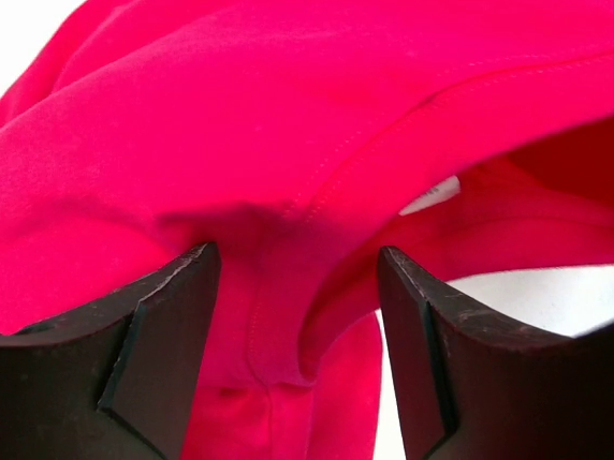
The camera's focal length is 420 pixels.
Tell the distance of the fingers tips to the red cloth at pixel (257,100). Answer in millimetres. 54
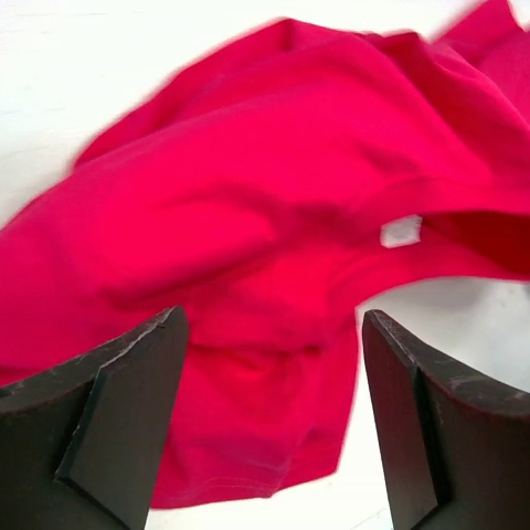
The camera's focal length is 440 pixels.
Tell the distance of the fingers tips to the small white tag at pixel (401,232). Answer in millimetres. 161
